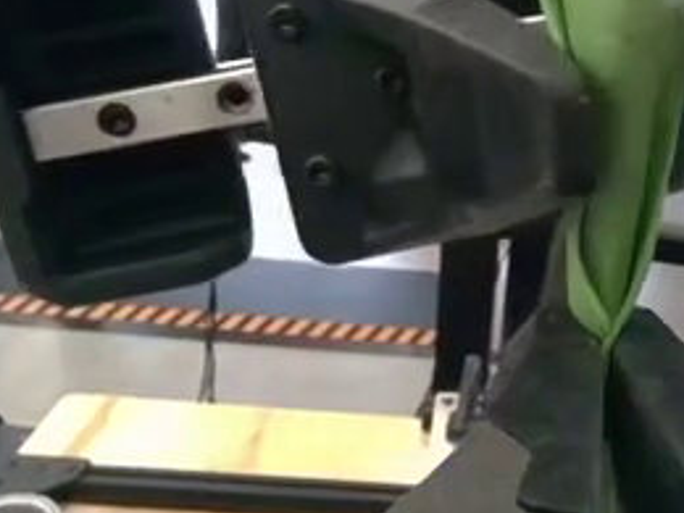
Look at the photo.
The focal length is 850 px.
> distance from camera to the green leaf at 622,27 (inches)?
Along the camera's viewing axis, the green leaf at 622,27 is 3.2in out.
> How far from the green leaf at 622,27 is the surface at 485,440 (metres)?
The direct distance between the surface at 485,440 and the green leaf at 622,27 works out to 0.042m.
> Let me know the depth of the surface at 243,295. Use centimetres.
From the lens, the surface at 243,295 is about 270.8cm away.
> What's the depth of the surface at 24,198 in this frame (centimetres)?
The range from the camera to the surface at 24,198 is 15.8cm.
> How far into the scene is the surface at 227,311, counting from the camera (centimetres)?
The estimated depth of the surface at 227,311 from the camera is 262.2cm.
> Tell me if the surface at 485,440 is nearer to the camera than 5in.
yes
